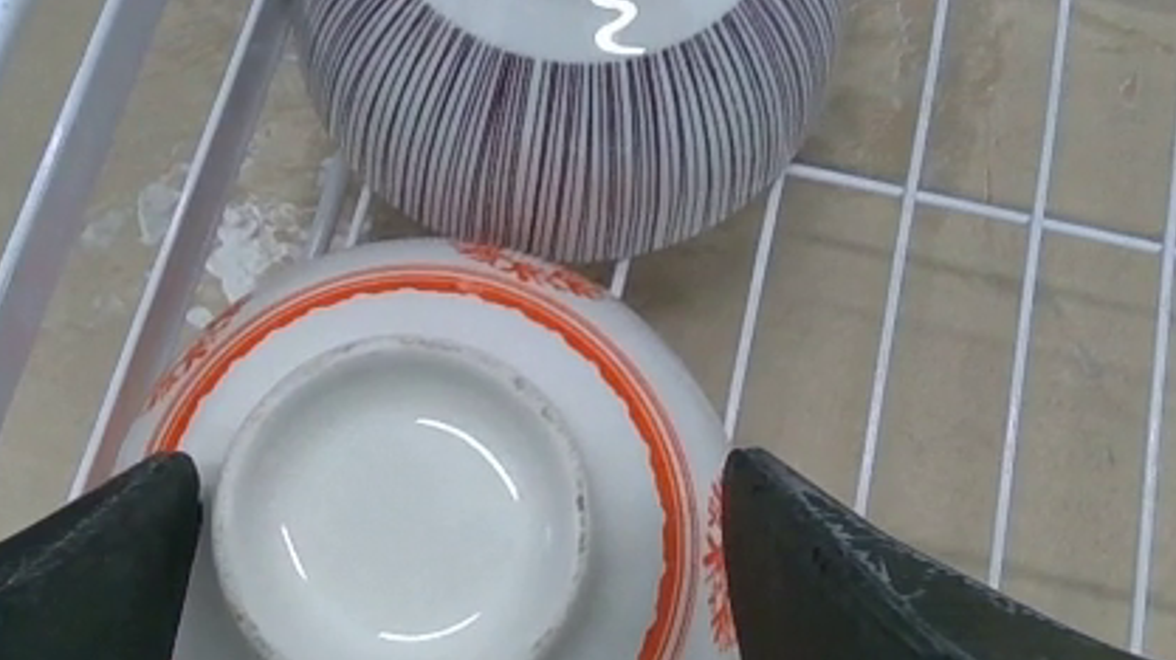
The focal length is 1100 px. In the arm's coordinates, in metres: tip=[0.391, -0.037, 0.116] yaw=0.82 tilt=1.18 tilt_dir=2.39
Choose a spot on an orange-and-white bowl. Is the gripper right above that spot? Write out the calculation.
Orange-and-white bowl: pixel (421, 593)
Going straight down, the gripper lands at: (458, 476)
Gap right in the image ~ -0.004 m
Gap up in the image ~ -0.015 m
Image right, in the arm's axes = (cos(yaw), sin(yaw)) = (cos(0.82), sin(0.82)) = (0.682, 0.731)
Image up, in the arm's axes = (-sin(yaw), cos(yaw)) = (-0.731, 0.682)
Move = gap right * image right + gap up * image up = -0.004 * (0.682, 0.731) + (-0.015) * (-0.731, 0.682) = (0.008, -0.013) m
Goal = tip + move = (0.391, -0.037) + (0.008, -0.013) = (0.399, -0.050) m
Length of the move = sqrt(0.008**2 + (-0.013)**2) = 0.015 m
Lined up (within 0.02 m)? 0.015 < 0.02, so yes
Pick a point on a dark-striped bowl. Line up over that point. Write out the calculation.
Dark-striped bowl: pixel (576, 1)
Going straight down, the gripper lands at: (458, 476)
Gap right in the image ~ 0.018 m
Gap up in the image ~ 0.077 m
Image right, in the arm's axes = (cos(yaw), sin(yaw)) = (cos(0.82), sin(0.82)) = (0.682, 0.731)
Image up, in the arm's axes = (-sin(yaw), cos(yaw)) = (-0.731, 0.682)
Move = gap right * image right + gap up * image up = 0.018 * (0.682, 0.731) + 0.077 * (-0.731, 0.682) = (-0.044, 0.066) m
Goal = tip + move = (0.391, -0.037) + (-0.044, 0.066) = (0.347, 0.029) m
Length of the move = sqrt((-0.044)**2 + 0.066**2) = 0.079 m
Lined up to begin with (within 0.02 m)? 0.079 >= 0.02, so no
